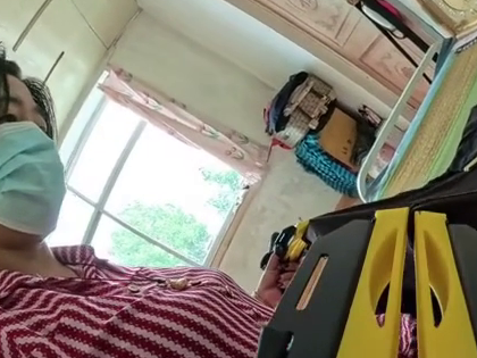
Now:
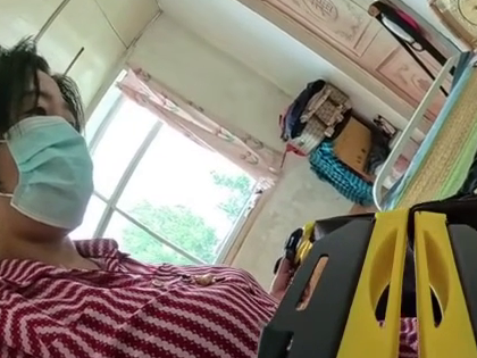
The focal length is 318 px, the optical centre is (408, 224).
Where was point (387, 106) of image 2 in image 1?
[371, 95]
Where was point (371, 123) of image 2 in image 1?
[356, 113]
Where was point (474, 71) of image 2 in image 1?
[457, 56]
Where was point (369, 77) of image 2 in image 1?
[352, 67]
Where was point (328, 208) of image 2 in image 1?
[317, 201]
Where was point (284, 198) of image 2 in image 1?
[272, 192]
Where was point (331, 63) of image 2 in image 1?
[313, 54]
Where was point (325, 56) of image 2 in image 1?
[306, 47]
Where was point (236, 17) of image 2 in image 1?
[216, 12]
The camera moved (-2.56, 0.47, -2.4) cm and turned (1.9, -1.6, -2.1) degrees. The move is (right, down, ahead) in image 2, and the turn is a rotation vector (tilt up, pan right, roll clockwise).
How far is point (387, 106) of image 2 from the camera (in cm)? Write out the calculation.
In image 1: (371, 95)
Lens distortion: too large to triangulate
Estimated depth ≈ 331.2 cm
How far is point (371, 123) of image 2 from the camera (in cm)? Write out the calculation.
In image 1: (356, 113)
Lens distortion: small
Without the rotation = (356, 113) rotated by (-1.9, 1.6, 2.1) degrees = (369, 123)
Disparity in x = 369 - 371 = -2 px, too small to triangulate
Estimated depth ≈ 383.1 cm
